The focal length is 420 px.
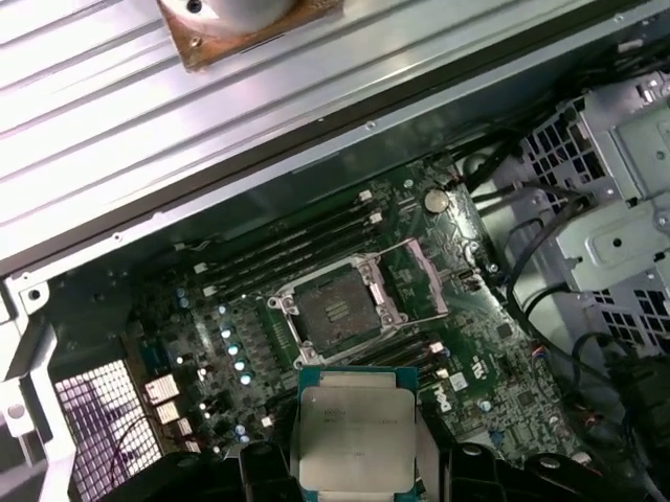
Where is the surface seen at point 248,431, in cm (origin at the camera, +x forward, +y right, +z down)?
(34.3, -7.1, 14.5)

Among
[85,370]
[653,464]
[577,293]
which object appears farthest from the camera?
[577,293]

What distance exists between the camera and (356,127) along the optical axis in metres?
0.205

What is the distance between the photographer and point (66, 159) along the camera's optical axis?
381 mm

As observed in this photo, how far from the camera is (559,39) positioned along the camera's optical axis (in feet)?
0.674

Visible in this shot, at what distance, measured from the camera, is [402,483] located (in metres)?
0.151

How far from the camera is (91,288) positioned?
263mm

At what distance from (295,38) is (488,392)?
0.362 meters

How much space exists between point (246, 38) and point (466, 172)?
0.771 ft

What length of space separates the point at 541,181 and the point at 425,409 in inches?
11.13

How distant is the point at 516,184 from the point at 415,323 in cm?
15.4

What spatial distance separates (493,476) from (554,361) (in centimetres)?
30.3

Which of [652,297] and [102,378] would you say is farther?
[102,378]

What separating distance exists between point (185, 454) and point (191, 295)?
261 millimetres

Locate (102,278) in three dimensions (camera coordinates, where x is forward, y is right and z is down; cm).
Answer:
(27.6, -15.5, 1.5)

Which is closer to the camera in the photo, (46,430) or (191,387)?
(46,430)

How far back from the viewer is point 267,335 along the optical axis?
1.148 ft

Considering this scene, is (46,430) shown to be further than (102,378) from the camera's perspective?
No

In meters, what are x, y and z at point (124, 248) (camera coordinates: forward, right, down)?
(0.212, -0.108, -0.004)

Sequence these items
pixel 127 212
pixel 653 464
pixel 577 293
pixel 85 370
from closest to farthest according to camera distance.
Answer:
1. pixel 127 212
2. pixel 85 370
3. pixel 653 464
4. pixel 577 293

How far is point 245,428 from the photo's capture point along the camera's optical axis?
343mm

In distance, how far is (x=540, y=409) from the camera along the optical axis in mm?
343

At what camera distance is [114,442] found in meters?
0.363
